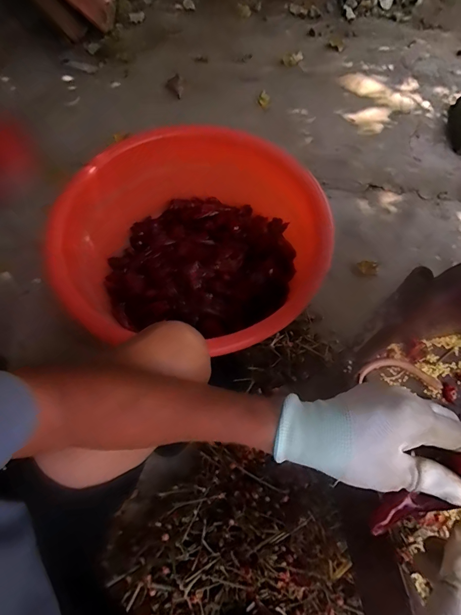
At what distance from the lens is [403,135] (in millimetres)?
1126

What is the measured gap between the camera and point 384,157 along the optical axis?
108.9 centimetres

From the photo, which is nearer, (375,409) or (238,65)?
(375,409)

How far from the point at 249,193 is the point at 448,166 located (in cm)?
60.0

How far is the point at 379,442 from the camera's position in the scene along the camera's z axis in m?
0.259

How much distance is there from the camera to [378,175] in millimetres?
1078

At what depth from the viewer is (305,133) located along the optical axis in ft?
3.714

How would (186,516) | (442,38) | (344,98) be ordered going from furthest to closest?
(442,38), (344,98), (186,516)

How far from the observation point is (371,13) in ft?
4.529

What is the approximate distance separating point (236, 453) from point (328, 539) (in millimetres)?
213

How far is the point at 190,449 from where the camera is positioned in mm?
790

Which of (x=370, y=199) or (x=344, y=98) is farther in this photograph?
(x=344, y=98)

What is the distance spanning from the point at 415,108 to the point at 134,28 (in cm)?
98.8

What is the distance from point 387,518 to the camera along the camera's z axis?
10.96 inches

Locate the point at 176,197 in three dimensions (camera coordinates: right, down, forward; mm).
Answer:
(-143, -289, 992)

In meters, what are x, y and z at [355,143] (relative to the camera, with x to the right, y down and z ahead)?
(0.367, -0.480, 1.107)

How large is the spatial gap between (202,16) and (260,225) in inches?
35.77

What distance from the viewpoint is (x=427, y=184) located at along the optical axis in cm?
107.9

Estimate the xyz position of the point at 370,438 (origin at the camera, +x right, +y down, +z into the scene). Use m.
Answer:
(0.097, 0.091, 0.261)

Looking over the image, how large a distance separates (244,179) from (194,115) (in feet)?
1.307

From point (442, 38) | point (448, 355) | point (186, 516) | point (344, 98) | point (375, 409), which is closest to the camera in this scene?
point (375, 409)

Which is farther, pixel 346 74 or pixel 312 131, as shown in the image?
pixel 346 74

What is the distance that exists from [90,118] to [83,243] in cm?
68.1
